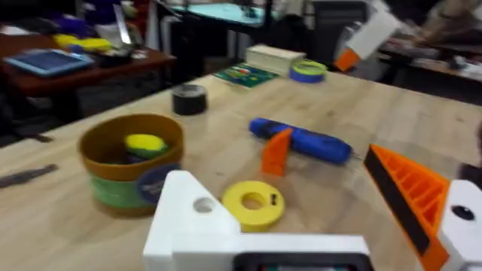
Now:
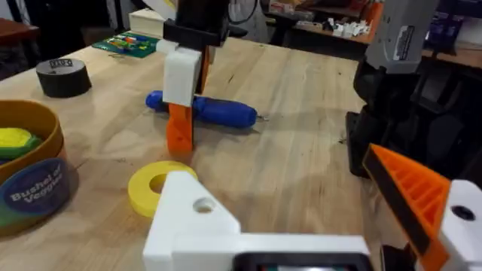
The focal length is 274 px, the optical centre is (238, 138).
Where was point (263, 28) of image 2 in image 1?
[375, 64]
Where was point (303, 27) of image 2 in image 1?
[421, 65]
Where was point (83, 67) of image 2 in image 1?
[205, 92]
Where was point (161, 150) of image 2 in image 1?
[255, 171]
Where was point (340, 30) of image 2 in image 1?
[469, 70]
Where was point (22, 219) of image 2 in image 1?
[147, 204]
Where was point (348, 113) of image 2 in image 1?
[463, 164]
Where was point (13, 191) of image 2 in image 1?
[145, 183]
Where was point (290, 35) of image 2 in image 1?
[404, 73]
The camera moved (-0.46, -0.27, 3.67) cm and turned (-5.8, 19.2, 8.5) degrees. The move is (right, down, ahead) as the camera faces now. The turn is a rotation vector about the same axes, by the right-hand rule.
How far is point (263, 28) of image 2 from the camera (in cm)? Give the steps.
Same point in image 1: (375, 64)
Lens distortion: small
Corrected for the turn = (375, 64) rotated by (5.8, -19.2, -8.5) degrees = (263, 30)
Parallax in y = 30 − 28 = 2 px, too small to triangulate
Estimated depth ≈ 162.4 cm
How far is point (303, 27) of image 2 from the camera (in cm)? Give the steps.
Same point in image 1: (421, 65)
Lens distortion: small
Corrected for the turn = (421, 65) rotated by (5.8, -19.2, -8.5) degrees = (300, 29)
Parallax in x = 300 − 303 = -3 px, too small to triangulate
Estimated depth ≈ 181.2 cm
